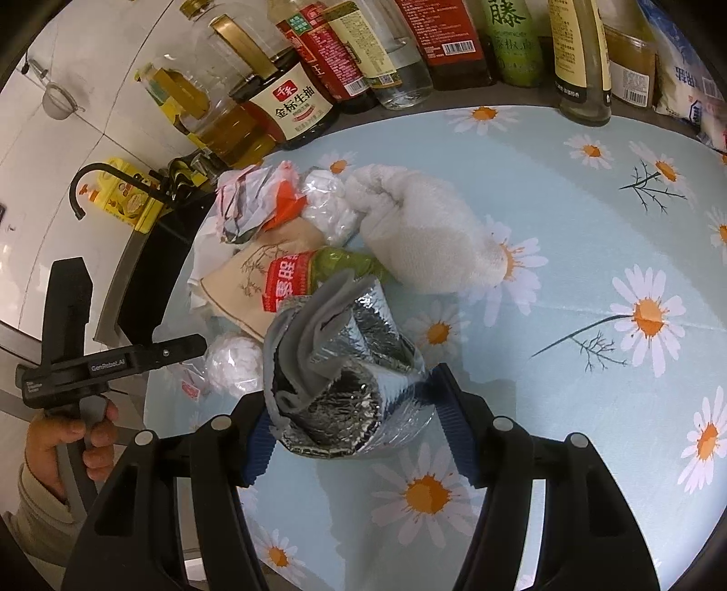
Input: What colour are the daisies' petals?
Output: The daisies' petals are white.
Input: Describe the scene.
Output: A black gripper reaches over a counter with a flower-patterned covering, where crumpled wrappers and other rubbish are piled up. Bottles and jars stand along the back, and a sink with a dark tap is on the left. A hand holds a black handle at the left edge.
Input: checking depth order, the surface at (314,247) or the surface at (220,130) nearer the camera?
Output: The surface at (314,247) is closest.
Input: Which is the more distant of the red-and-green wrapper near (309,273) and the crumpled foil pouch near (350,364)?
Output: The red-and-green wrapper is further away.
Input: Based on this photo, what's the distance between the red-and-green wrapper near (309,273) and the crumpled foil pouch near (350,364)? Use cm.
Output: It's about 9 cm.
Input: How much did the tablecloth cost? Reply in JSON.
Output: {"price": null, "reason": "The photo can't show what the tablecloth cost."}
